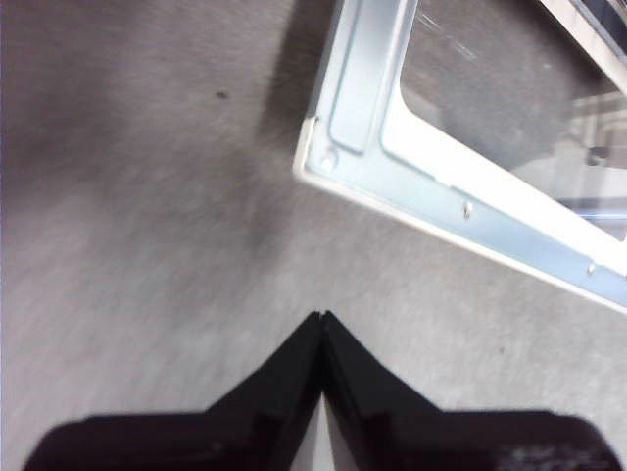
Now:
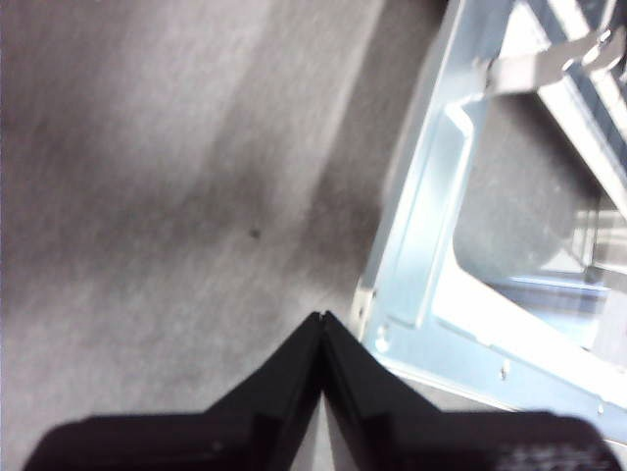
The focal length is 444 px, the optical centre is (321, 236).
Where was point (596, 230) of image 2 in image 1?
[599, 115]
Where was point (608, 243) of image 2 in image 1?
[614, 128]
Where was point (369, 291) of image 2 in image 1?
[312, 118]
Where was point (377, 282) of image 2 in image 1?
[319, 108]
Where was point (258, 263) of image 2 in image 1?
[228, 122]
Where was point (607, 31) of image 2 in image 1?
out of view
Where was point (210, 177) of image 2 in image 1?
[174, 42]
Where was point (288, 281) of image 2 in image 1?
[260, 140]
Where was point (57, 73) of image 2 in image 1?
out of view
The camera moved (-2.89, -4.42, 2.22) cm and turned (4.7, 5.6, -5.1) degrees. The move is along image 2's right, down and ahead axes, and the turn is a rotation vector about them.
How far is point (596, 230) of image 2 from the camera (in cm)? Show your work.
Match in image 1: (599, 115)
Lens distortion: small
With the camera's turn undone = (599, 115) rotated by (-4.7, -5.6, 5.1) degrees = (545, 180)
Disparity in x = 545 - 596 = -51 px
Pixels from centre = 545 - 321 = 224 px
Depth = (focal length * move right - pixels from centre * move ahead) / disparity = (444 * (-2.89) - 224 * 2.22) / (-51) = (-1283.16 - 497.28) / (-51) = -1780.44 / (-51) = 34.9 cm
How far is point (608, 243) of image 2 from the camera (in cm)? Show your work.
Match in image 1: (614, 128)
Lens distortion: small
With the camera's turn undone = (614, 128) rotated by (-4.7, -5.6, 5.1) degrees = (558, 193)
Disparity in x = 558 - 608 = -50 px
Pixels from centre = 558 - 321 = 237 px
Depth = (focal length * move right - pixels from centre * move ahead) / disparity = (444 * (-2.89) - 237 * 2.22) / (-50) = (-1283.16 - 526.14) / (-50) = -1809.3 / (-50) = 36.2 cm
